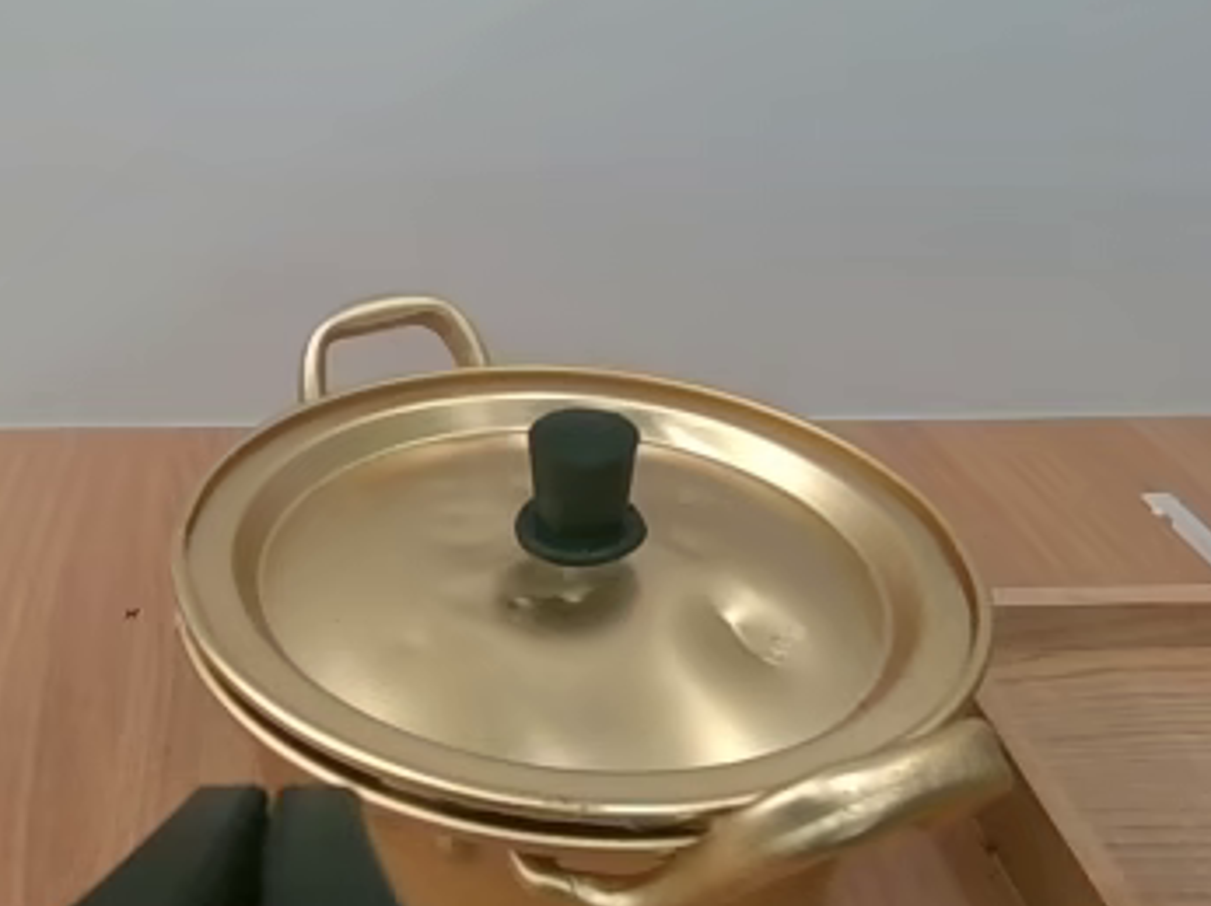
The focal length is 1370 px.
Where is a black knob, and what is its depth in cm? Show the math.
Pixel: (579, 526)
Edges: (581, 411), (581, 564)
Size in the image = 564 - 411 = 153 px
Real size ≈ 3.2 cm
Distance = focal length * real size / size in the image = 1370 * 3.2 / 153 = 28.7 cm
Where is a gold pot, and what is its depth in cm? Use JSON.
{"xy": [617, 711], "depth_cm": 24.8}
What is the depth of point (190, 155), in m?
0.446
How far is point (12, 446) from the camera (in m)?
0.480
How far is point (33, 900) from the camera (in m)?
0.300
